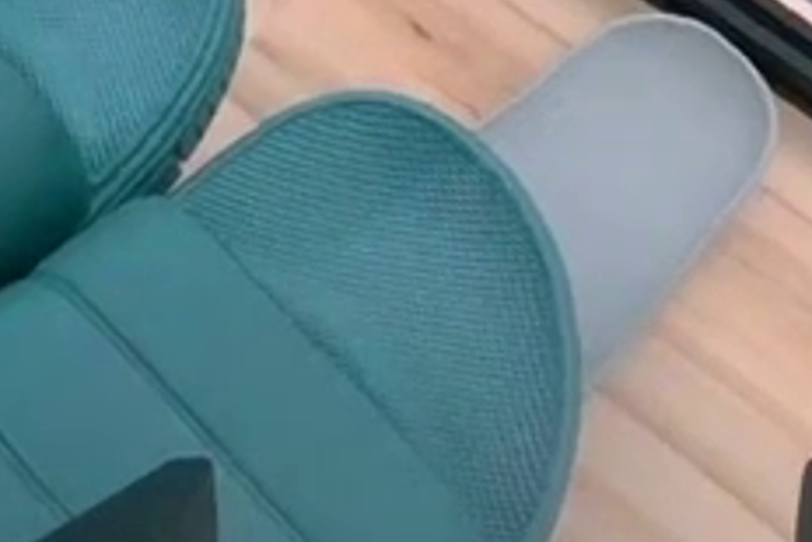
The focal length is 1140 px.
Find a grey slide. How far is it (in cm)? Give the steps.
Location: (631, 138)
Opposite edges: (536, 86), (699, 249)
Size in the image = √((699 − 536)² + (249 − 86)²) = 231 px
True size ≈ 7.9 cm
Distance from the camera = focal length × true size ÷ size in the image = 1140 × 7.9 ÷ 231 = 39.0 cm
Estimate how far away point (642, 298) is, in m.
0.371
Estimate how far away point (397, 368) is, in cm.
19.6
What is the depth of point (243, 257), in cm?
19.9
